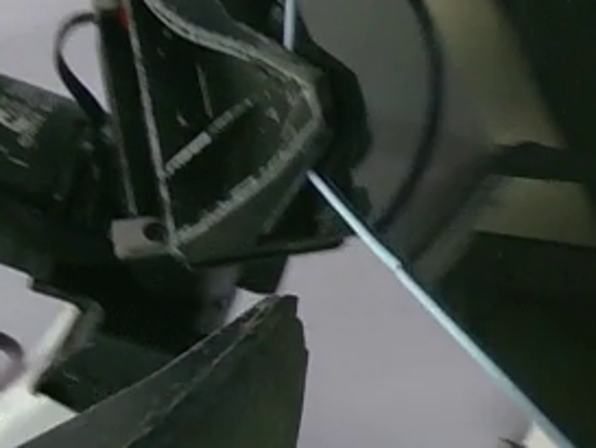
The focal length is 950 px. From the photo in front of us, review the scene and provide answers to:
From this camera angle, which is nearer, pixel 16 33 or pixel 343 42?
pixel 343 42

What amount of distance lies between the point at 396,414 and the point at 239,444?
2.624 feet

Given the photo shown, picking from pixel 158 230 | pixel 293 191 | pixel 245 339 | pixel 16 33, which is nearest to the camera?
pixel 245 339

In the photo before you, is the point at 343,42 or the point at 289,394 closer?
the point at 289,394

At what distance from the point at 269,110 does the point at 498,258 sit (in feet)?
0.319

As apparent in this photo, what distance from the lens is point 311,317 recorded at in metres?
0.881

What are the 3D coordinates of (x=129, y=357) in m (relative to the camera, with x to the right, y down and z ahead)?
(-0.062, 0.051, 0.392)

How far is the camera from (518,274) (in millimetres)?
148

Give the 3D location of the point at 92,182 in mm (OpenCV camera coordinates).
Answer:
(-72, -15, 368)

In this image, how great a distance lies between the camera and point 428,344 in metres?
0.889

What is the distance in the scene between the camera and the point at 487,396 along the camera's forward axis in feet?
2.962

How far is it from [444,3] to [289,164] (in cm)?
8.2

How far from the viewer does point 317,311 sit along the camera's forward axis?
880 millimetres

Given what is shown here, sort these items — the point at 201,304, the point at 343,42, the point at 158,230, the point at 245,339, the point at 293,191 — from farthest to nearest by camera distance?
1. the point at 201,304
2. the point at 158,230
3. the point at 293,191
4. the point at 343,42
5. the point at 245,339

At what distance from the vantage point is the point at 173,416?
10.3 cm

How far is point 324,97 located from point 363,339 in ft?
2.261

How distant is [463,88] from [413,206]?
0.032 m

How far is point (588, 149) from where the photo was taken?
126 millimetres

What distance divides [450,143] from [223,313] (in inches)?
9.82

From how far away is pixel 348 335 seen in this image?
88.5 centimetres

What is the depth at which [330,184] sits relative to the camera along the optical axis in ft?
0.723

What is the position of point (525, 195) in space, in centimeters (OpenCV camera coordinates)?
(3.5, -0.4, 14.3)

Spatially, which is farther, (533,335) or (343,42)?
(343,42)
